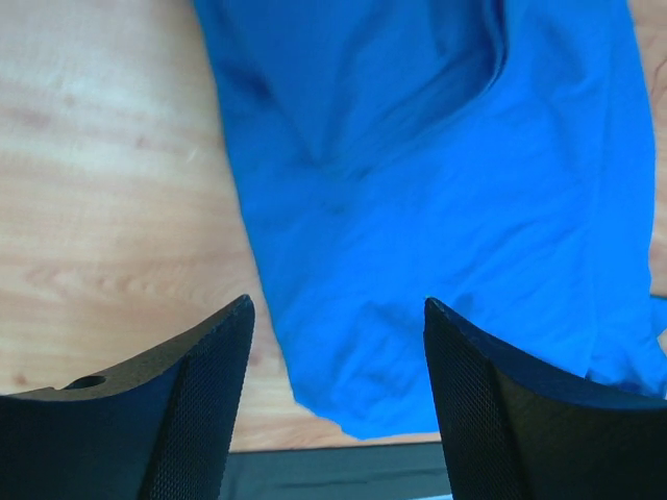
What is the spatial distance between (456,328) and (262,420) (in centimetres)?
25.6

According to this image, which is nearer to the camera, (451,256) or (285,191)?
(285,191)

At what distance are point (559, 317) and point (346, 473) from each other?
0.839 feet

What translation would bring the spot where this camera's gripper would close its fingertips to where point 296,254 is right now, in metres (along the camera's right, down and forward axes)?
(-0.024, -0.020, 0.081)

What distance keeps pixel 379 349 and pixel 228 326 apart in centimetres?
19.4

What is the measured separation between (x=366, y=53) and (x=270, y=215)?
0.293 feet

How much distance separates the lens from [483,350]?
9.5 centimetres

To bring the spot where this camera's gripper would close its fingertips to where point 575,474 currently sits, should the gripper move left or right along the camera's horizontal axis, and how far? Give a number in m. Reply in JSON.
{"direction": "right", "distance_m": 0.035}

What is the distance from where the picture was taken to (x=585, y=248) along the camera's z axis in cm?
29.3

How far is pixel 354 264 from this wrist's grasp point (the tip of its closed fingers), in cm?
9.8

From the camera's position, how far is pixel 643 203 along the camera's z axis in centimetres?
27.9

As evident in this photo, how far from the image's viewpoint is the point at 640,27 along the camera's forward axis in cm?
20.3

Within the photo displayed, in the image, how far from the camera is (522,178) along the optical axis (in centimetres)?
23.9

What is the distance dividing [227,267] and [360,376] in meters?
0.137

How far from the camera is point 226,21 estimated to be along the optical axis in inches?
6.05

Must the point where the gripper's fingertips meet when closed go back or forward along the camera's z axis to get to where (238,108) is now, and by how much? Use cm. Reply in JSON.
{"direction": "forward", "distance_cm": 2.5}

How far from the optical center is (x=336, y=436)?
0.368m

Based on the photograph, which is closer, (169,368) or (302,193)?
(169,368)

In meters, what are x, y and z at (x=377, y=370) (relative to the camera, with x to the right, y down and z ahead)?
(0.028, 0.087, 0.303)

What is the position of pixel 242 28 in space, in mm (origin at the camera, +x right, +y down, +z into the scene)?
(-38, -87, 156)

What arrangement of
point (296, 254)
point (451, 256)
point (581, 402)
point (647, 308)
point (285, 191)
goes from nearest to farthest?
point (581, 402), point (285, 191), point (296, 254), point (451, 256), point (647, 308)

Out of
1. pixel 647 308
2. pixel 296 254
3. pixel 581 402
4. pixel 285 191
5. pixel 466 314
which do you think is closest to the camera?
pixel 581 402

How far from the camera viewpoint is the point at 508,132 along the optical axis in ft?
0.715

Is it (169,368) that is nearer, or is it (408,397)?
(169,368)

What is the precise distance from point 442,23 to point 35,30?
157 mm

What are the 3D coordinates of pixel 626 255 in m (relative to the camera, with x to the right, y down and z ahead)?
(0.220, 0.002, 0.309)

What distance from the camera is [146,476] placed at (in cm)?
6.9
